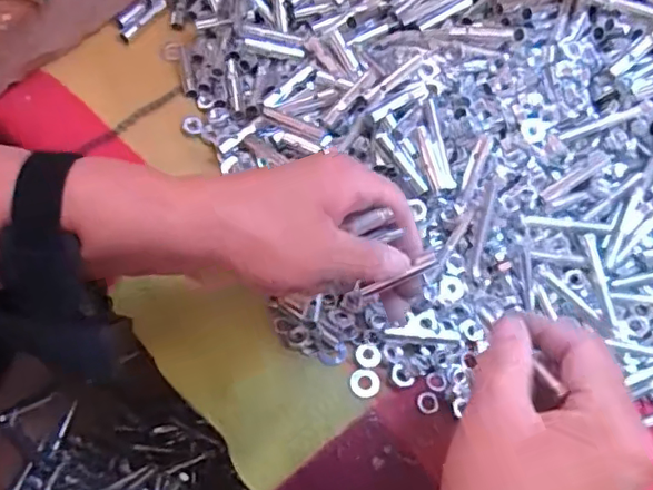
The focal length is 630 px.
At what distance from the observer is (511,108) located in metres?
0.399

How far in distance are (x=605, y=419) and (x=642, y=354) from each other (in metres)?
0.147

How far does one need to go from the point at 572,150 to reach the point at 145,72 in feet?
0.971

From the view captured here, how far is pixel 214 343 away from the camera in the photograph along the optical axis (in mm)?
380

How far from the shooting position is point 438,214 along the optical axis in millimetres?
392

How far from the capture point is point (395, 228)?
0.333 meters

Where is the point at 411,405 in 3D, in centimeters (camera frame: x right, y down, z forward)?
(4.7, 9.0, 35.7)

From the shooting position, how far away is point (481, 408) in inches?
10.50

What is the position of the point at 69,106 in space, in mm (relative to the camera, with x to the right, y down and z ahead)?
(-173, -93, 416)

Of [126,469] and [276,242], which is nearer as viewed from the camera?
[276,242]

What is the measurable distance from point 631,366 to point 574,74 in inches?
7.11

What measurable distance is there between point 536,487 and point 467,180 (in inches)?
8.10

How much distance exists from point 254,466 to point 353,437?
0.059m

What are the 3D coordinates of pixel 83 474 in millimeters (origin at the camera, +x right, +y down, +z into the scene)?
(-208, 198, 533)

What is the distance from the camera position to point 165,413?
1.881 feet

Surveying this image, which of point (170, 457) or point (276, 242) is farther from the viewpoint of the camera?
point (170, 457)

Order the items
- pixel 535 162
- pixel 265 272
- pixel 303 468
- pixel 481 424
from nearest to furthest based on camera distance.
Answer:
1. pixel 481 424
2. pixel 265 272
3. pixel 303 468
4. pixel 535 162

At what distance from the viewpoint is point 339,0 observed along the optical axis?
1.550 feet

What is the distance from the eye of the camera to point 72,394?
1.892 feet

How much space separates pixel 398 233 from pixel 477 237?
0.078m

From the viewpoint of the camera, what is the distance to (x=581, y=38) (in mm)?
416

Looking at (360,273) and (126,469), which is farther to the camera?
(126,469)

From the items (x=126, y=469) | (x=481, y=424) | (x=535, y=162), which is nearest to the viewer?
(x=481, y=424)
